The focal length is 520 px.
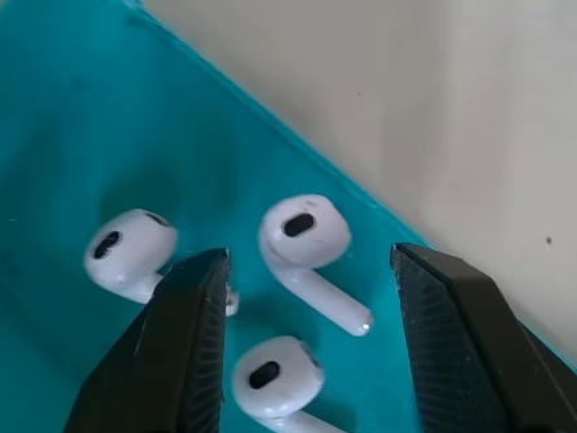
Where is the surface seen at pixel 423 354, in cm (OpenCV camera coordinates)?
(2.2, 2.3, 8.6)

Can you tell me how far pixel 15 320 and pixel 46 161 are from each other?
0.114ft

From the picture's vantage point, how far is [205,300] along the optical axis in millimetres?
77

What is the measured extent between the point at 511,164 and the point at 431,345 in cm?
5.8

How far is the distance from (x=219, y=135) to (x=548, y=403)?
8.0cm

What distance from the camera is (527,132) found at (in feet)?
0.39

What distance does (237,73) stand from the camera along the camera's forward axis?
115mm

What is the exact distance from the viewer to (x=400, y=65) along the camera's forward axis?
0.12 m

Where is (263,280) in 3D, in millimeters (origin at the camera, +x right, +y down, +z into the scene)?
(-5, 14, 114)

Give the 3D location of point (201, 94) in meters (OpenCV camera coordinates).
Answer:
(-0.019, -0.026, 0.113)

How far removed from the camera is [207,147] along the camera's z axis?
11.3cm

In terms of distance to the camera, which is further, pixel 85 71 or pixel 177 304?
pixel 85 71

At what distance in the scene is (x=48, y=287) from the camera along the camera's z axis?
11.3 centimetres

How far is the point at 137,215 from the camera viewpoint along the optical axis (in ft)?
0.34

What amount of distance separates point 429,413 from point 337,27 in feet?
0.27

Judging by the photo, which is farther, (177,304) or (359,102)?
(359,102)

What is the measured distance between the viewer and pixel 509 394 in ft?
0.20

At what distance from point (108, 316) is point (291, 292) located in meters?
0.04

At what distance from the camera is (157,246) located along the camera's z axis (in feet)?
0.34

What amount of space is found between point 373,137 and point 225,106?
0.110 ft
